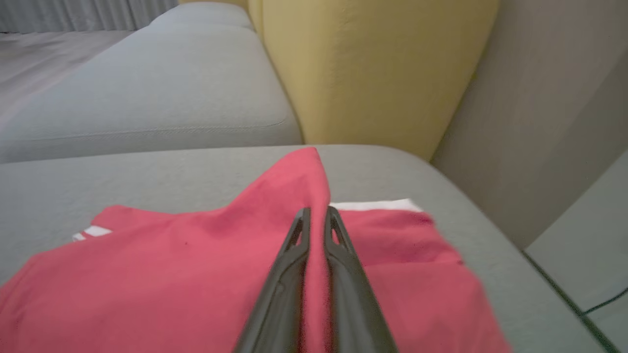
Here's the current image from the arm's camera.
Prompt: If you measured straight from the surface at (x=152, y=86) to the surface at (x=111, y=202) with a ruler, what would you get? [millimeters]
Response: About 372 mm.

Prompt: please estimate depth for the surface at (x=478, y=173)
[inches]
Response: About 19.4 in.

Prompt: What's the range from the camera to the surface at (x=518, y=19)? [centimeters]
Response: About 38.0 cm.

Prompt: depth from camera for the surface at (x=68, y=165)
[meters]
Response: About 0.263 m.

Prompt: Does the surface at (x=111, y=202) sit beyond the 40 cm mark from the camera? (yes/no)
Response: No.

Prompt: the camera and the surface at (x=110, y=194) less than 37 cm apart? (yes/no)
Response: Yes.

